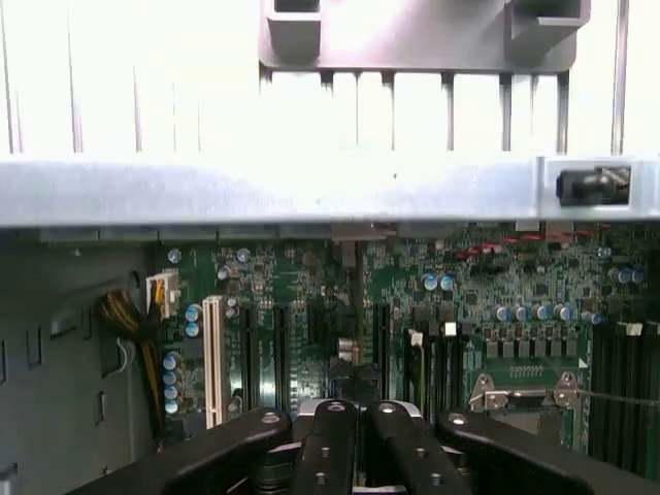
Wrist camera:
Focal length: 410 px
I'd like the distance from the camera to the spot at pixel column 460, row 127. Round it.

The range from the camera to the spot at pixel column 460, row 127 is 11 inches.

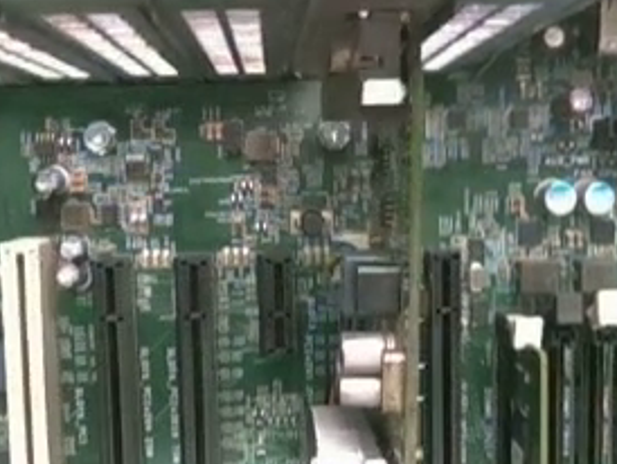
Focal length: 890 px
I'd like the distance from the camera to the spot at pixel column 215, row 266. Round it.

The range from the camera to the spot at pixel column 215, row 266 is 9 inches.

